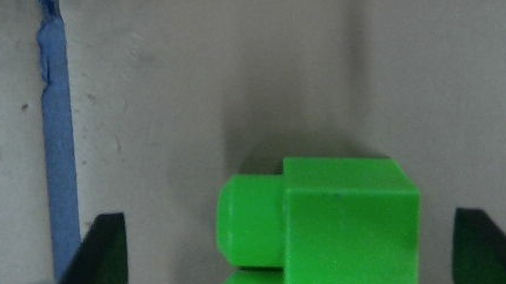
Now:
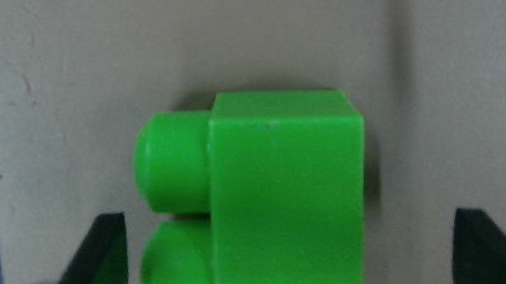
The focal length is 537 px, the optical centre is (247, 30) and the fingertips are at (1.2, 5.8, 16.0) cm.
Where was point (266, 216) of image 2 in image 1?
[334, 274]
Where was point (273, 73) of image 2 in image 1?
[333, 140]
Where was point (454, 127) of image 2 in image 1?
[495, 195]
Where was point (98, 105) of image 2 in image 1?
[179, 164]
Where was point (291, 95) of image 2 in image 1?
[352, 163]
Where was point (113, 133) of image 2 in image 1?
[190, 189]
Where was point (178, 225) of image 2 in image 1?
[252, 277]
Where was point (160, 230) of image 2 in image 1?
[233, 279]
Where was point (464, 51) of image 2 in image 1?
[505, 127]
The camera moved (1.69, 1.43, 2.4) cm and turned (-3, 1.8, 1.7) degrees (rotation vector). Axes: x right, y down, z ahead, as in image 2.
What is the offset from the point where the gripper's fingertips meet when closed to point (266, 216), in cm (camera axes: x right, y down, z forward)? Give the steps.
Same point in image 1: (334, 274)
Lens distortion: small
Without the rotation = (334, 274) rotated by (3, -1.8, -1.7) degrees = (322, 237)
Disparity in x = 322 - 266 = 56 px
Pixels from centre = 322 - 247 = 75 px
Depth = (focal length × move right - pixels from centre × move ahead) / disparity = (537 × 1.69 - 75 × 2.4) / 56 = (907.53 - 180) / 56 = 727.53 / 56 = 13.0 cm
Right of the camera = (x - centre x) × depth / focal length = (266 - 247) × 13.0 / 537 = 0.5 cm
Down from the camera = (y - centre y) × depth / focal length = (216 - 30) × 13.0 / 537 = 4.5 cm
Offset = (right, down, depth) - fingertips = (0.5, 4.5, 13.0) - (1.2, 5.8, 16.0) = (-0.7, -1.3, -3.0) cm
If I closed now, would that point be between the fingertips? maybe
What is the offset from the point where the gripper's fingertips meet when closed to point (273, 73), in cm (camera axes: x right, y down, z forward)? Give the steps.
Same point in image 1: (333, 140)
Lens distortion: small
Without the rotation = (333, 140) rotated by (3, -1.8, -1.7) degrees = (318, 108)
Disparity in x = 318 - 273 = 45 px
Pixels from centre = 318 - 247 = 71 px
Depth = (focal length × move right - pixels from centre × move ahead) / disparity = (537 × 1.69 - 71 × 2.4) / 45 = (907.53 - 170.4) / 45 = 737.13 / 45 = 16.4 cm
Right of the camera = (x - centre x) × depth / focal length = (273 - 247) × 16.4 / 537 = 0.8 cm
Down from the camera = (y - centre y) × depth / focal length = (73 - 30) × 16.4 / 537 = 1.3 cm
Offset = (right, down, depth) - fingertips = (0.8, 1.3, 16.4) - (1.2, 5.8, 16.0) = (-0.4, -4.5, 0.4) cm
If I closed now, would that point be between the fingertips? no
